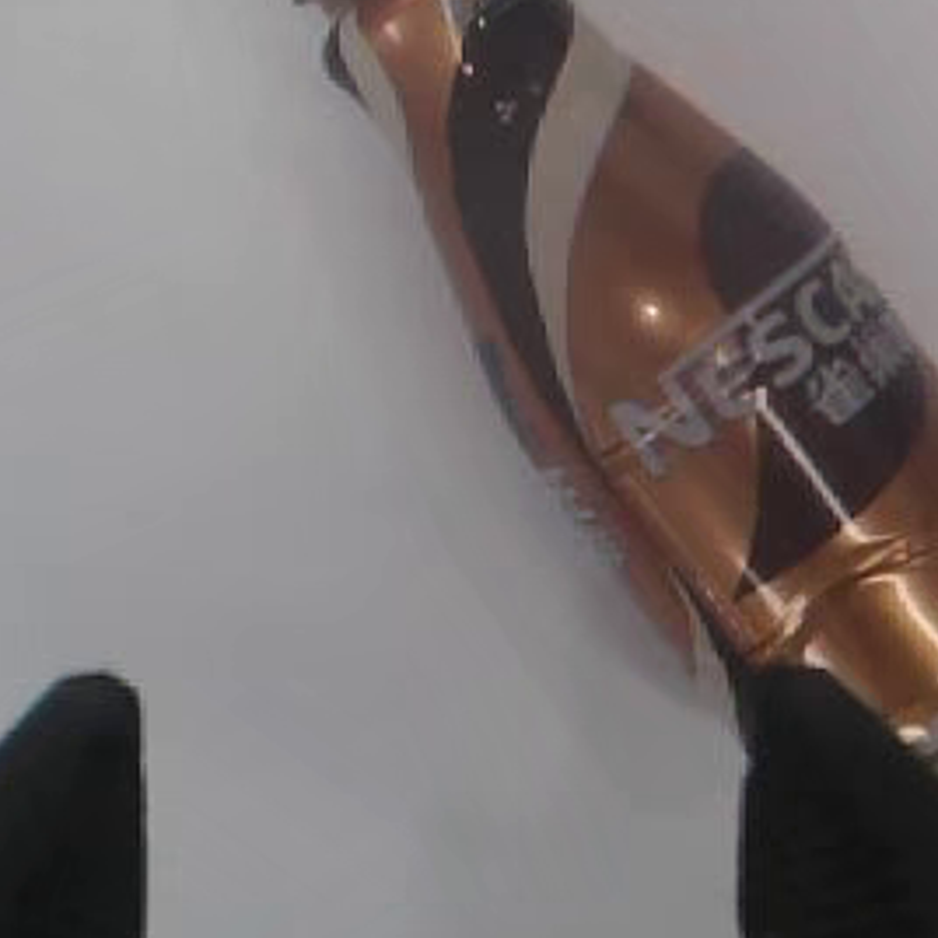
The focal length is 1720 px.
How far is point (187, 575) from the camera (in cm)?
29.8
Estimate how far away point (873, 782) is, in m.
0.100
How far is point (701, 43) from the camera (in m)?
0.288
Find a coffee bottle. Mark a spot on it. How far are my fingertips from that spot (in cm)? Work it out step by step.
Where the fingertips would meet: at (440, 795), depth ≈ 12.0 cm
Coffee bottle: at (712, 383), depth ≈ 23.8 cm
Ahead = object depth − fingertip depth = 23.8 − 12.0 = 11.8 cm
Right of the fingertips ≈ 4.0 cm
Down from the fingertips ≈ -2.6 cm
Distance = √(ahead² + right² + down²) = √(11.8² + 4.0² + (-2.6)²) = 12.7 cm
